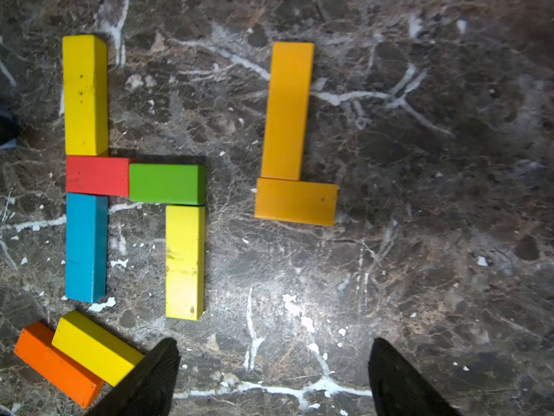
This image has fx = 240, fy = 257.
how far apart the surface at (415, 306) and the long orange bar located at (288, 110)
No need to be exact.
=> Around 17 centimeters
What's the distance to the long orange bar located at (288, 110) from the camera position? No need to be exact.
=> Around 17 centimeters
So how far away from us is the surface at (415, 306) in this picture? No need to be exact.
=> Around 19 centimeters
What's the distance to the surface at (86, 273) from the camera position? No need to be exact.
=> Around 21 centimeters
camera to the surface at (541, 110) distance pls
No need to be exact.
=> Around 17 centimeters
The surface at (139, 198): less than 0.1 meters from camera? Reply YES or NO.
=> NO
